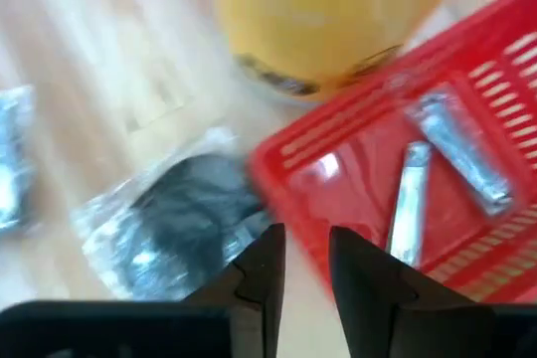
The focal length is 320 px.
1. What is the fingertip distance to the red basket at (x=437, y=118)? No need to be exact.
about 0.13 m
